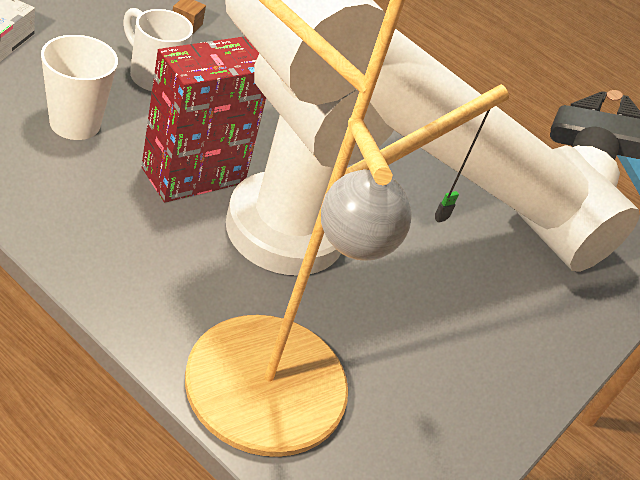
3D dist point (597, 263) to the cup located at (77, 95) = 25 inches
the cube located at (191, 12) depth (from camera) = 48 inches
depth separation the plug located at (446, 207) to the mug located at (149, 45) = 12 inches
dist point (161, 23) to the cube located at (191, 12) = 3 inches
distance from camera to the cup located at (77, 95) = 39 inches
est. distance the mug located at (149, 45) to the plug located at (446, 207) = 19 inches
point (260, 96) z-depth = 39 inches
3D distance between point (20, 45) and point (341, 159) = 25 inches
